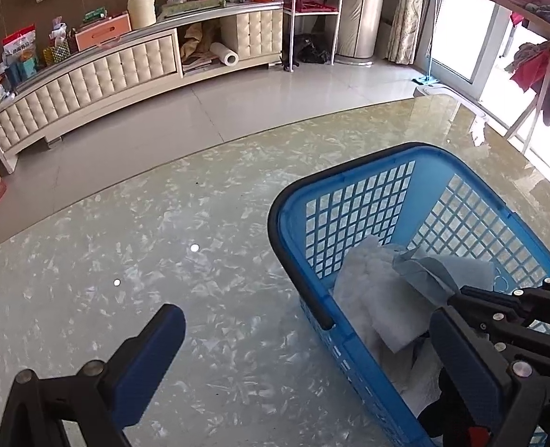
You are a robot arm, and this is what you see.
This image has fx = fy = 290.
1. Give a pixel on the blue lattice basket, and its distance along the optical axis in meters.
(348, 205), 0.22 m
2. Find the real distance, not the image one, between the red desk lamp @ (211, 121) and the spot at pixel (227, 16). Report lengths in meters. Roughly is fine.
not in frame
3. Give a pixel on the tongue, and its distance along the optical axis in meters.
can't see any tongue
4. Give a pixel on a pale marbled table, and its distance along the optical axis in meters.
(112, 258), 0.31 m
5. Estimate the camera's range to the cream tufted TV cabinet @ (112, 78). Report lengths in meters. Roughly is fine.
1.12 m
